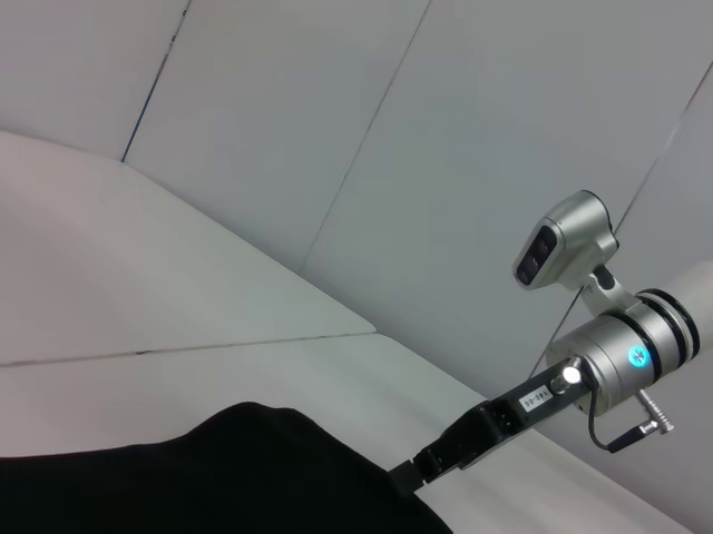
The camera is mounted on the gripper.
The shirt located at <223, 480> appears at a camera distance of 41.5cm.
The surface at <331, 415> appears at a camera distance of 59.8cm.
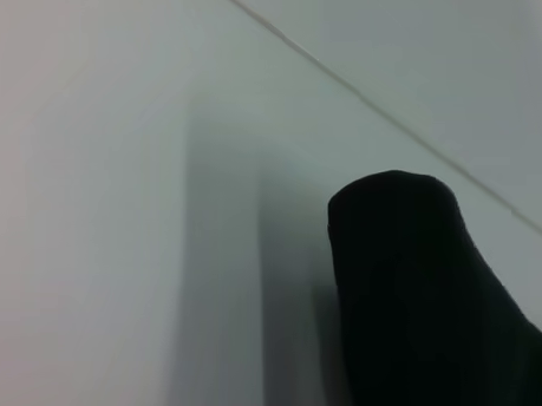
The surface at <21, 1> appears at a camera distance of 20.8cm.
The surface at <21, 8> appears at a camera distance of 20.6cm.
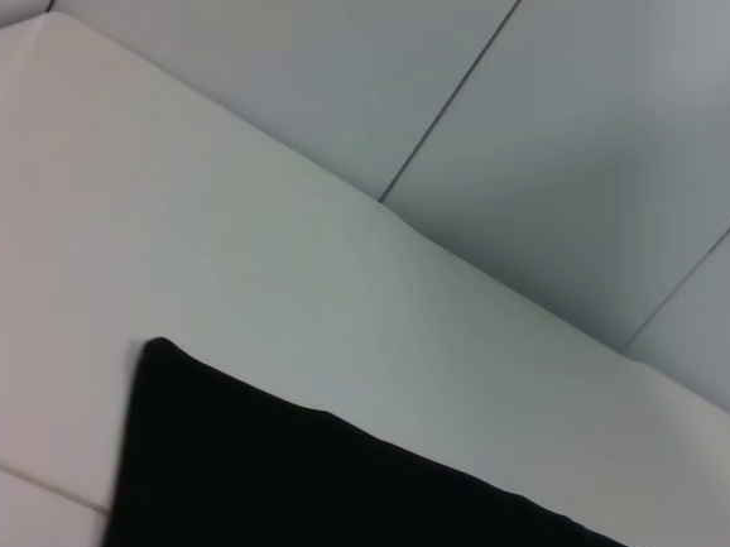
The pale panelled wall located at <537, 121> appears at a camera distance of 81.8cm.
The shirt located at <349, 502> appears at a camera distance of 37.0cm.
